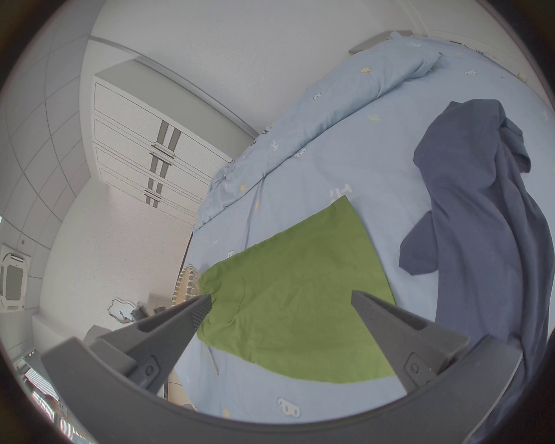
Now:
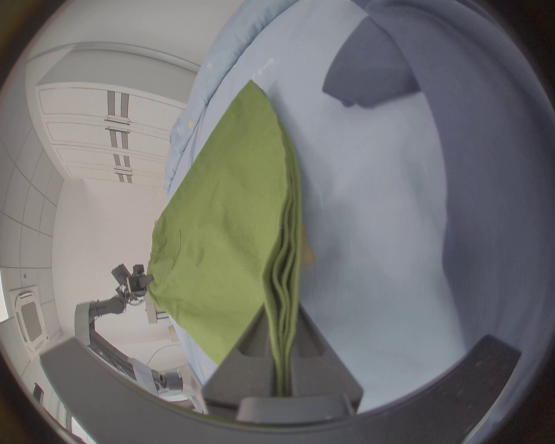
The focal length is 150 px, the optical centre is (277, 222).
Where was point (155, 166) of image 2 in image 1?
[184, 201]
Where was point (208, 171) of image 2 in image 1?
[290, 262]
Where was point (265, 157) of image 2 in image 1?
[353, 279]
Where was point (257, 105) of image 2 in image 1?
[346, 236]
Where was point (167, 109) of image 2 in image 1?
[212, 157]
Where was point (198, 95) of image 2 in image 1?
[257, 167]
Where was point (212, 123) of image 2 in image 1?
[279, 207]
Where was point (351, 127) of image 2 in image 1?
[405, 280]
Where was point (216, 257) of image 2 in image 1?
[298, 331]
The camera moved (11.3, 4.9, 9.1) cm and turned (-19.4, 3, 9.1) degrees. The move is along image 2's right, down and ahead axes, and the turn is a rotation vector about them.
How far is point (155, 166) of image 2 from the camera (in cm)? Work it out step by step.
Same point in image 1: (184, 201)
Lens distortion: too large to triangulate
Estimated depth ~ 136.8 cm
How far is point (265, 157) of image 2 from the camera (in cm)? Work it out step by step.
Same point in image 1: (353, 279)
Lens distortion: too large to triangulate
Estimated depth ~ 11.8 cm
